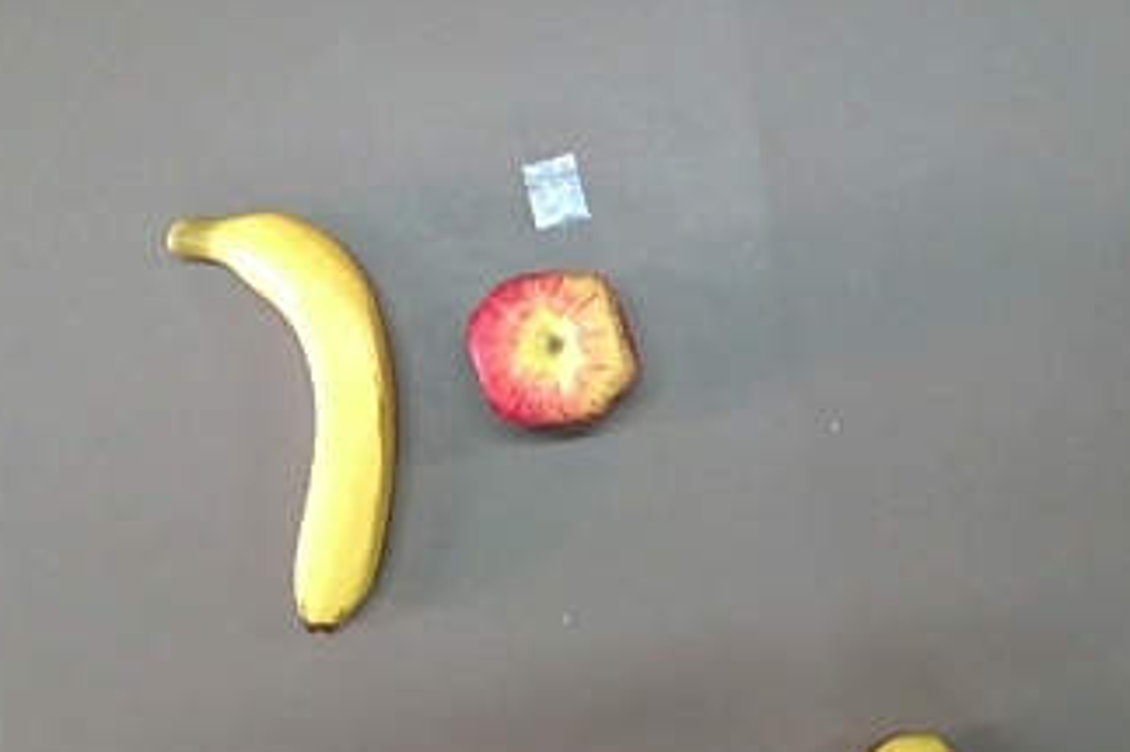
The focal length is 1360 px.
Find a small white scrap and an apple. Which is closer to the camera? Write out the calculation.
Small white scrap: pixel (554, 183), depth ≈ 59.8 cm
Apple: pixel (547, 334), depth ≈ 54.3 cm
Comparison: 54.3 < 59.8
Answer: apple
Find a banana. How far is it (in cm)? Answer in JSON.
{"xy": [299, 271], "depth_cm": 57.6}
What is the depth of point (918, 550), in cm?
59.8
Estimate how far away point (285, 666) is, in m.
0.615
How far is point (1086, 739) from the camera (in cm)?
59.8
